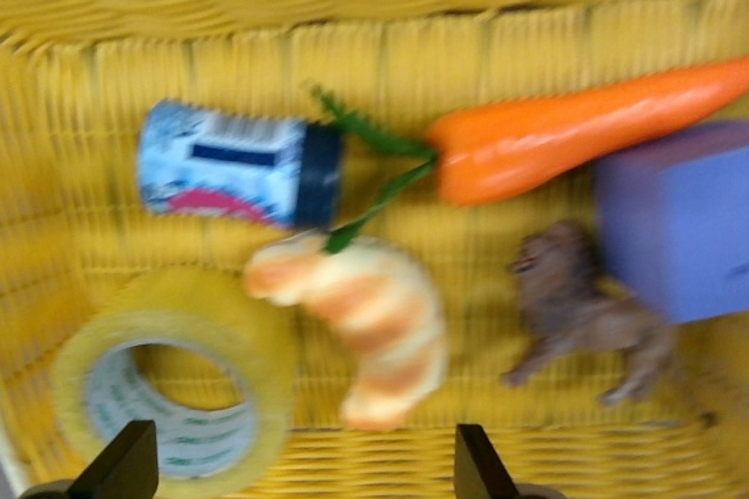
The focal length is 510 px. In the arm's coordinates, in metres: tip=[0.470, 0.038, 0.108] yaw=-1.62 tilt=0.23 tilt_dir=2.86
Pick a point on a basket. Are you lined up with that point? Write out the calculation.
Basket: at (54, 45)
Spot straight below the gripper: (327, 326)
Error right in the image ≈ -0.124 m
Error up in the image ≈ 0.125 m
Image right, in the arm's axes = (cos(yaw), sin(yaw)) = (cos(-1.62), sin(-1.62)) = (-0.049, -0.999)
Image up, in the arm's axes = (-sin(yaw), cos(yaw)) = (0.999, -0.049)
Move = error right · image right + error up · image up = -0.124 · (-0.049, -0.999) + 0.125 · (0.999, -0.049) = (0.131, 0.118) m
Goal = tip + move = (0.470, 0.038) + (0.131, 0.118) = (0.601, 0.156) m
Distance to move = √(0.131² + 0.118²) = 0.176 m
Lined up (within 0.02 m)? 0.176 ≥ 0.02, so no
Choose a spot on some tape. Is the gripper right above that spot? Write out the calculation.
Tape: at (190, 308)
Spot straight below the gripper: (327, 326)
Error right in the image ≈ -0.060 m
Error up in the image ≈ 0.013 m
Image right, in the arm's axes = (cos(yaw), sin(yaw)) = (cos(-1.62), sin(-1.62)) = (-0.049, -0.999)
Image up, in the arm's axes = (-sin(yaw), cos(yaw)) = (0.999, -0.049)
Move = error right · image right + error up · image up = -0.060 · (-0.049, -0.999) + 0.013 · (0.999, -0.049) = (0.016, 0.059) m
Goal = tip + move = (0.470, 0.038) + (0.016, 0.059) = (0.486, 0.097) m
Distance to move = √(0.016² + 0.059²) = 0.061 m
Lined up (within 0.02 m)? 0.061 ≥ 0.02, so no
